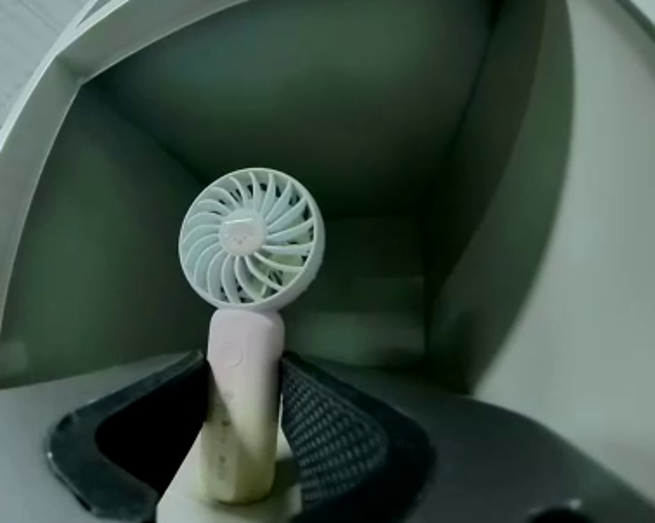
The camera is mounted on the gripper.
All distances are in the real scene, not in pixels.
The straight-line distance between point (343, 402) and point (297, 108) is 20.1 centimeters.
The straight-line distance between point (122, 262) and point (272, 142) is 17.6 centimeters.
The straight-line distance between point (248, 78) and point (425, 16) is 12.3 centimeters.
The distance from the camera to point (343, 402) is 7.4 centimeters.
In this image, the depth of point (272, 142) is roughly 23.2 centimeters.
Measured from the camera, point (297, 108) is 18.9 centimeters away.
The camera sees point (122, 262) at a depth of 16.3 centimeters.
The photo places point (248, 78) at a depth of 15.0 centimeters.
